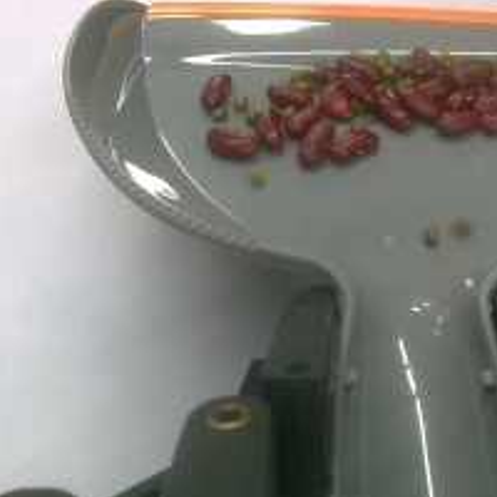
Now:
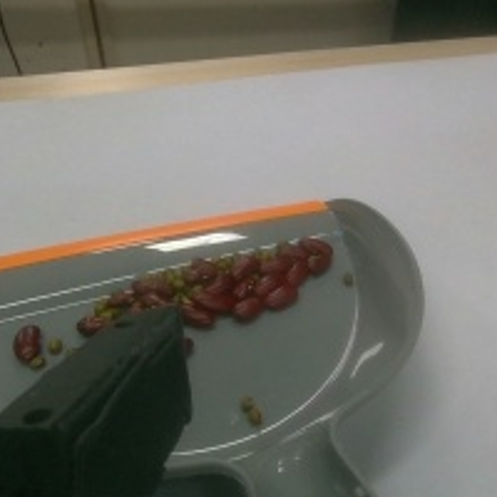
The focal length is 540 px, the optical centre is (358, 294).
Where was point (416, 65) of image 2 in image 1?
out of view
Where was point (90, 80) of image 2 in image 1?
out of view
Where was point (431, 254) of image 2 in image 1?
out of view
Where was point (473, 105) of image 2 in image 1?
out of view
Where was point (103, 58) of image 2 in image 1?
out of view
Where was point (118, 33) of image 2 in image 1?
out of view
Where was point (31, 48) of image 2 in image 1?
out of view
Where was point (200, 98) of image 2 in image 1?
out of view
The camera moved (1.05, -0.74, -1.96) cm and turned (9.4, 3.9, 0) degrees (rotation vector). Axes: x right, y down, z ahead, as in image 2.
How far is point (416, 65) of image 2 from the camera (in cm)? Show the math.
Match in image 1: out of view, so can't triangulate
Estimated depth ≈ 47.6 cm
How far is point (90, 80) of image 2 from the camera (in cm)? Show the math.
Match in image 1: out of view, so can't triangulate
Estimated depth ≈ 41.5 cm
